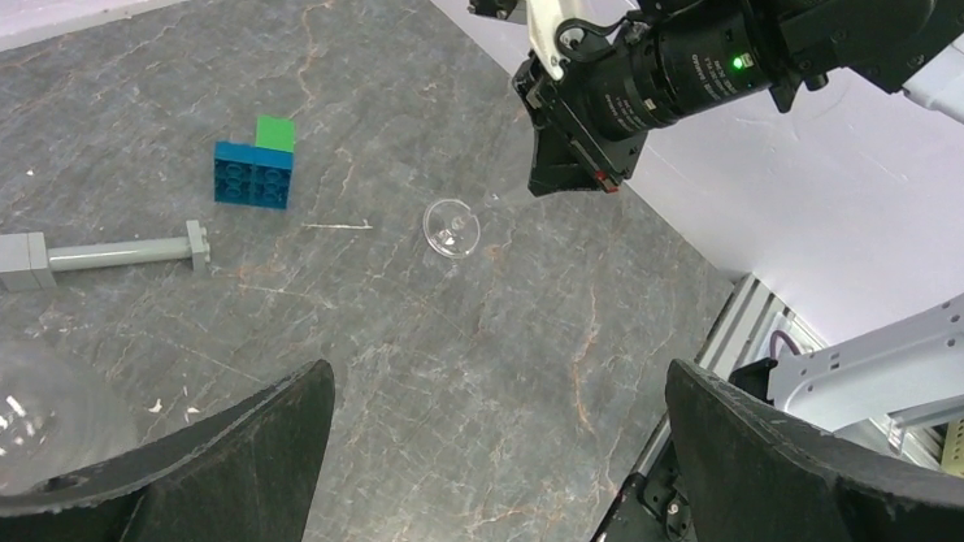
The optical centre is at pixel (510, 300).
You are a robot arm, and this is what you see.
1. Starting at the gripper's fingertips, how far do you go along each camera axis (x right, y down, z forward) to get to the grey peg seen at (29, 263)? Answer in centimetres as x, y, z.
(-35.2, -4.6, 25.9)
